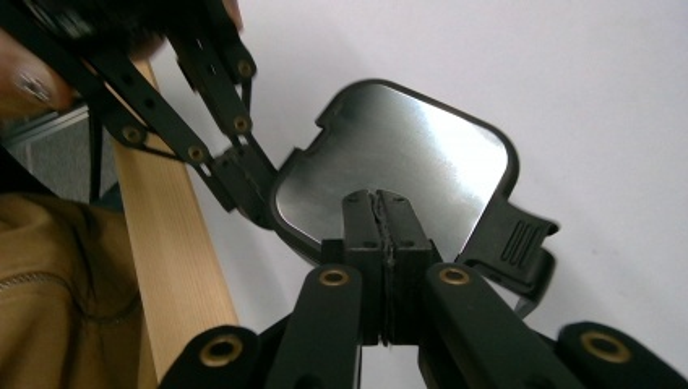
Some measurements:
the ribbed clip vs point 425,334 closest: point 425,334
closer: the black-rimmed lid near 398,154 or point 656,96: black-rimmed lid near 398,154
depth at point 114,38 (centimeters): 12.3
